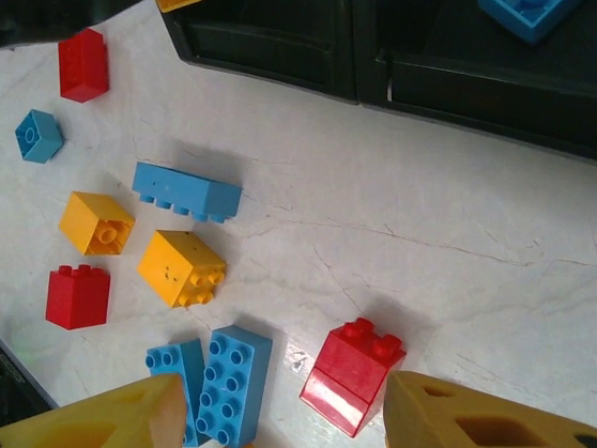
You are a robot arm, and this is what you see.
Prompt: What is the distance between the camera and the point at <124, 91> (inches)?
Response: 12.6in

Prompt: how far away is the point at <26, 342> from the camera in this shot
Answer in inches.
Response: 14.8in

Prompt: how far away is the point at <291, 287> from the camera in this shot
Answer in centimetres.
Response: 24.3cm

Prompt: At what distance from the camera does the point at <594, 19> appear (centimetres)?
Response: 17.9cm

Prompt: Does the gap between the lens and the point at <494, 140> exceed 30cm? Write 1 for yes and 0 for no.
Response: 0

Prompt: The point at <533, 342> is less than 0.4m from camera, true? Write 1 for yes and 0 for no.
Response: 1

